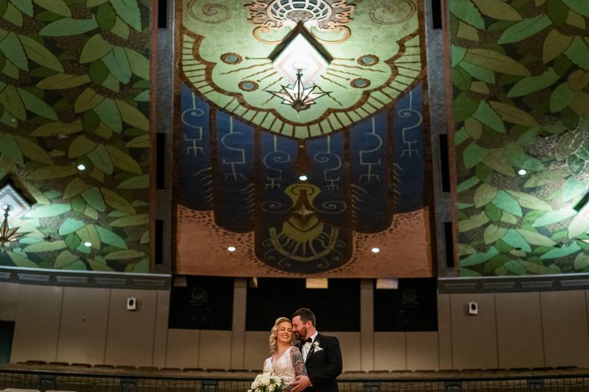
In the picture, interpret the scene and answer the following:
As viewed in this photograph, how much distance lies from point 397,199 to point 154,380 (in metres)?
5.28

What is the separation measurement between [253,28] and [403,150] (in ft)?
11.4

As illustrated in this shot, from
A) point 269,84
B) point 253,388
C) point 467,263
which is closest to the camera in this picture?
point 253,388

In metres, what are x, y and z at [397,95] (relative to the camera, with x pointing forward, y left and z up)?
(10.80, -1.68, 1.64)

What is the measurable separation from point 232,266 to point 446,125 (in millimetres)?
4982

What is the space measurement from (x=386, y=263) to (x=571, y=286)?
367 centimetres

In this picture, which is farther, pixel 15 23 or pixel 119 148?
pixel 119 148

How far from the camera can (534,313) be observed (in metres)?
13.1

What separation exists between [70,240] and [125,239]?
1081 mm

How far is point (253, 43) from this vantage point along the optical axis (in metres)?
9.92

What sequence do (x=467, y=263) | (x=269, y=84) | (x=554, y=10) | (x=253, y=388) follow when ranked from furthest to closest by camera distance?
(x=467, y=263)
(x=269, y=84)
(x=554, y=10)
(x=253, y=388)

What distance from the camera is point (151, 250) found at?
42.0ft

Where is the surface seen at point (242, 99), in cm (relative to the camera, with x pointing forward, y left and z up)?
(1086, 85, 157)

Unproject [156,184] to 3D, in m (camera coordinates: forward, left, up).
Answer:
(11.85, 2.45, 0.20)

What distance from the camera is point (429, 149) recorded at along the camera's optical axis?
11.4 metres

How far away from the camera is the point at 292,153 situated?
11648mm

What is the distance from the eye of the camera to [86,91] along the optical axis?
10.2 metres

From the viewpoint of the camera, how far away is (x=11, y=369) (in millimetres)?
9281

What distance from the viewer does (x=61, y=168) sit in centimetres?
1135

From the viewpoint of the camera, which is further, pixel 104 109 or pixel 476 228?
pixel 476 228

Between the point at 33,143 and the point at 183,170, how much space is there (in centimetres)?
249

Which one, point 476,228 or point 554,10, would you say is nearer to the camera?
point 554,10

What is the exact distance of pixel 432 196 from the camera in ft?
39.5
